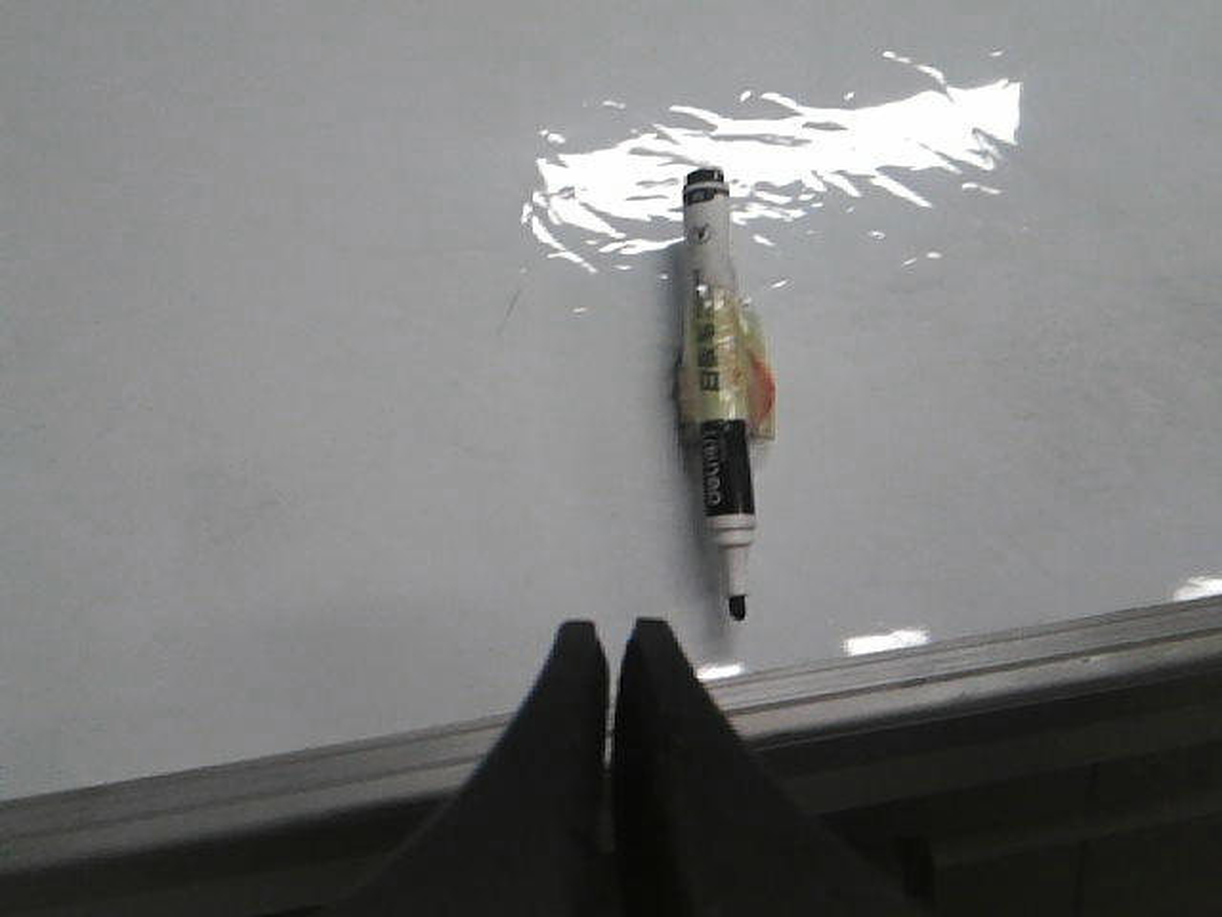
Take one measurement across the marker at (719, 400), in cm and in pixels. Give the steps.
Real size ≈ 13.3 cm
Endpoints: (694, 173), (744, 614)
Size in pixels = √((744 − 694)² + (614 − 173)²) = 444 px
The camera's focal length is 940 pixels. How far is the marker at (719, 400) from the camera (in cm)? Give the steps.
Depth = focal length × real size ÷ size in pixels = 940 × 13.3 ÷ 444 = 28.2 cm
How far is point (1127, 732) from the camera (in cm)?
32.1
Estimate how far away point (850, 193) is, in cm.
32.1
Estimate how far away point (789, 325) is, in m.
0.31
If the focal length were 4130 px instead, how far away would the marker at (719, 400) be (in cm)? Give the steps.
Depth = focal length × real size ÷ size in pixels = 4130 × 13.3 ÷ 444 = 123.7 cm
